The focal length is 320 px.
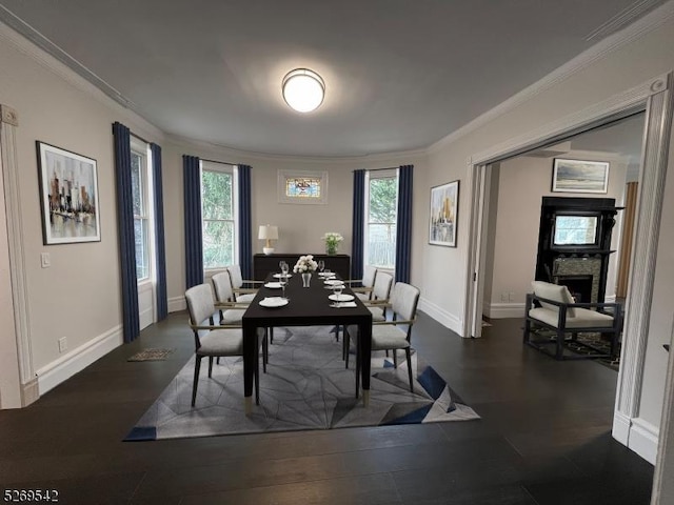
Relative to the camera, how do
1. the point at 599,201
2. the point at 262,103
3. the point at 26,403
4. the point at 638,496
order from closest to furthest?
the point at 638,496
the point at 26,403
the point at 262,103
the point at 599,201

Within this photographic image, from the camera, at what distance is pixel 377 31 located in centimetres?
210

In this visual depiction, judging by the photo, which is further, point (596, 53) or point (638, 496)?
point (596, 53)

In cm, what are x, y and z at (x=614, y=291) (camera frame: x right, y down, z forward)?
(504, 72, 580)

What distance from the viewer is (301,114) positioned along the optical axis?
11.9 ft

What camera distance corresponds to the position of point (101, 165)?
3.28 m

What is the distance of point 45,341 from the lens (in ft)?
8.48

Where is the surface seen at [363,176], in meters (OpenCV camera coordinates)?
(0.49, -1.38, 5.79)

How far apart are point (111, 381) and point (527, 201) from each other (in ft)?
18.7

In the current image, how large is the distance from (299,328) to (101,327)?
2.18 metres

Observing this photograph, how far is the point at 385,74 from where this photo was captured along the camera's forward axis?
267 cm

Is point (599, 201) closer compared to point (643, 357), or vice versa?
point (643, 357)

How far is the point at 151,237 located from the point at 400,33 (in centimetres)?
401

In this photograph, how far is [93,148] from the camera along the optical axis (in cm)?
314

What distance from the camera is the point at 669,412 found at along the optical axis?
0.69 metres

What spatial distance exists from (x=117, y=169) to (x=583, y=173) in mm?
6550

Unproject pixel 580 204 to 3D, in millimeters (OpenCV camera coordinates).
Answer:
(3811, -749, 5000)

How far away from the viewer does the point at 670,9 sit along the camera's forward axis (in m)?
1.79

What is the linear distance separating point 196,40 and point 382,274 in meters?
2.82

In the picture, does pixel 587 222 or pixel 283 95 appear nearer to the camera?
pixel 283 95

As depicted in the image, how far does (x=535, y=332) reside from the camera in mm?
4074

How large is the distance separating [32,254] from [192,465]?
200cm

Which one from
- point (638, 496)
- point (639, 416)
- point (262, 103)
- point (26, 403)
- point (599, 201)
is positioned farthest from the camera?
point (599, 201)
